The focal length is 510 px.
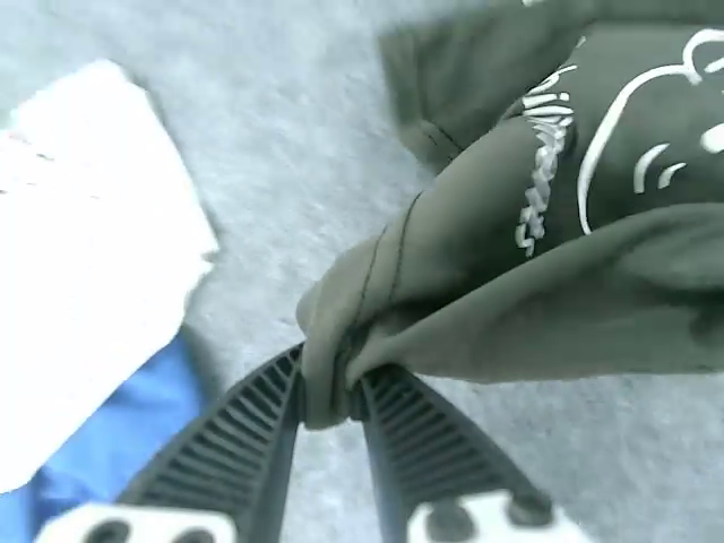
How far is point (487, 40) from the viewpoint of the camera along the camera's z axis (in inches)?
9.97

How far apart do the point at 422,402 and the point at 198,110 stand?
0.226 m

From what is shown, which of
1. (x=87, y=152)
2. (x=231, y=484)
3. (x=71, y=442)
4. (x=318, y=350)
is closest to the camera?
(x=231, y=484)

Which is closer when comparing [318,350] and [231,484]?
[231,484]

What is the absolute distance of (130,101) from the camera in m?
0.278

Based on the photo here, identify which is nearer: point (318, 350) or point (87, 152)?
point (318, 350)

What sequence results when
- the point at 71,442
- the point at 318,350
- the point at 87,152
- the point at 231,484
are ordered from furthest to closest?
the point at 87,152
the point at 71,442
the point at 318,350
the point at 231,484

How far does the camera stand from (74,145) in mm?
283

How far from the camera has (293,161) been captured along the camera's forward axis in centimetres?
27.0

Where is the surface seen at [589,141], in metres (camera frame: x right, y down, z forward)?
(0.089, -0.051, 0.200)

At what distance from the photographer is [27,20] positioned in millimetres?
281

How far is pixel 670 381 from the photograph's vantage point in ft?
0.836

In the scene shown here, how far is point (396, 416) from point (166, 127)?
9.15 inches

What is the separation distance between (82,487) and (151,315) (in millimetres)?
91

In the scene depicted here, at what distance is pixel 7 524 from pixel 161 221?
0.172 metres

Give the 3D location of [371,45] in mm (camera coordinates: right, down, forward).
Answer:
(6, -116, 262)

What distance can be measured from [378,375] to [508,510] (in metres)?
0.049

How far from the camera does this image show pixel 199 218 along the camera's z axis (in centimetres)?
27.7

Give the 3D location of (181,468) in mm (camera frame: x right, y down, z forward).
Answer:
(-30, 33, 86)

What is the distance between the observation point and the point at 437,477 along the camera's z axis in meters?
0.086

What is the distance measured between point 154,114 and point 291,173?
82 millimetres

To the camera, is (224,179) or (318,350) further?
(224,179)

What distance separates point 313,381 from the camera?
11.9cm
